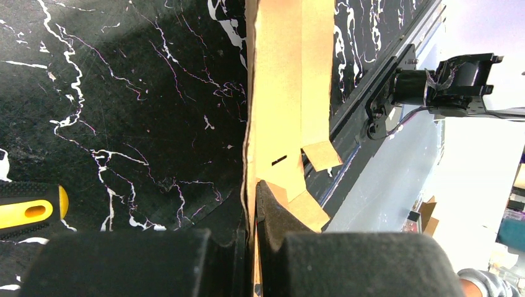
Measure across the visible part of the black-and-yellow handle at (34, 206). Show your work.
True size ≈ 2.2 cm
Edge pixels: (34, 182), (34, 223)
Size in the image = 223 - 182 = 41 px
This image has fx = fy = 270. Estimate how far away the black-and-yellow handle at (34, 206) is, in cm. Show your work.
Depth = focal length × true size / size in the image = 270 × 2.2 / 41 = 14.5 cm
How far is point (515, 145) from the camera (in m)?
2.419
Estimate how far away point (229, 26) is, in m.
0.234
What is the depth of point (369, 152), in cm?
49.4
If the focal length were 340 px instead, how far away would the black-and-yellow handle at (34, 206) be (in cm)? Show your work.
Depth = focal length × true size / size in the image = 340 × 2.2 / 41 = 18.2 cm
